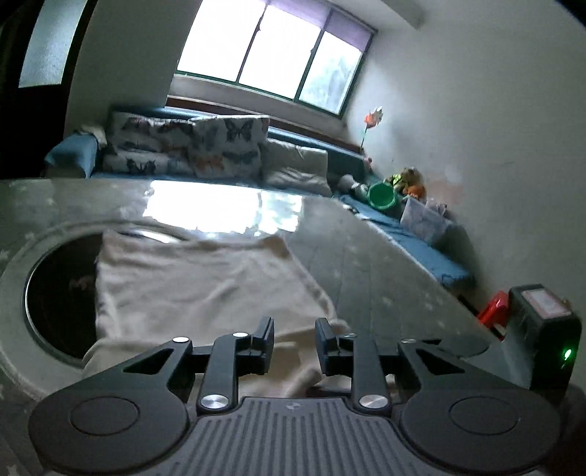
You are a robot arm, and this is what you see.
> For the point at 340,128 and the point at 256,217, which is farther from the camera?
The farther one is the point at 340,128.
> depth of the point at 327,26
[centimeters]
Roughly 224.1 cm from the viewpoint.
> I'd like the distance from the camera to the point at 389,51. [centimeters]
235.0 cm.
